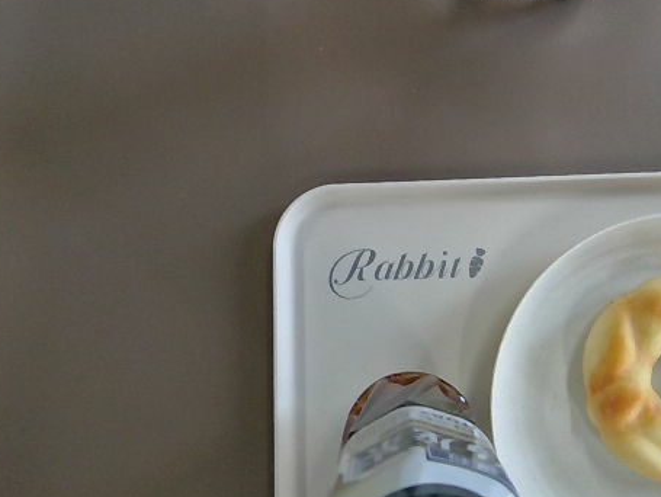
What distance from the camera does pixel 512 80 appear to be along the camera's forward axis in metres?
0.376

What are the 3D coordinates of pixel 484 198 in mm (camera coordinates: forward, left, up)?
(370, -86, 28)

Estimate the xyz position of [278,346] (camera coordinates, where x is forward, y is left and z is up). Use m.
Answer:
(0.369, 0.028, -0.053)

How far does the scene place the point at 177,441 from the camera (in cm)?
38.0

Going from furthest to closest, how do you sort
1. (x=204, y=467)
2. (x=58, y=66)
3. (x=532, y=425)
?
(x=58, y=66)
(x=204, y=467)
(x=532, y=425)

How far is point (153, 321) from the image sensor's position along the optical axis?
15.28 inches

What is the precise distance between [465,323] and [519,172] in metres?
0.090

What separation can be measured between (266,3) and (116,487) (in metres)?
0.288

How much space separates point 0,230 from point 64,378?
0.311 feet

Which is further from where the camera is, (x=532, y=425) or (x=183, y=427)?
(x=183, y=427)

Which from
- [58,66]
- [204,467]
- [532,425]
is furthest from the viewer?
[58,66]

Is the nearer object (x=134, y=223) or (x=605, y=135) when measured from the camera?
(x=605, y=135)

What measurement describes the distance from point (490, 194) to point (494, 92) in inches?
2.34

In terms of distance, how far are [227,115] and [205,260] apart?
3.37 inches

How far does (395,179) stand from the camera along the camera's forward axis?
0.379m

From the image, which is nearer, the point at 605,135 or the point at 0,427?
the point at 605,135

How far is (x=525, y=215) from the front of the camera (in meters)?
0.367

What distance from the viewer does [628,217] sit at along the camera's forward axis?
360 millimetres

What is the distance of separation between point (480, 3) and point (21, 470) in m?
0.370

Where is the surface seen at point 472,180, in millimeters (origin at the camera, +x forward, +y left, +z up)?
(367, -79, 37)

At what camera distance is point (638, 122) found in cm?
36.5

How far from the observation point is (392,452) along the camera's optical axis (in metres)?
0.208

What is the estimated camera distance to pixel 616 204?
36.1 centimetres
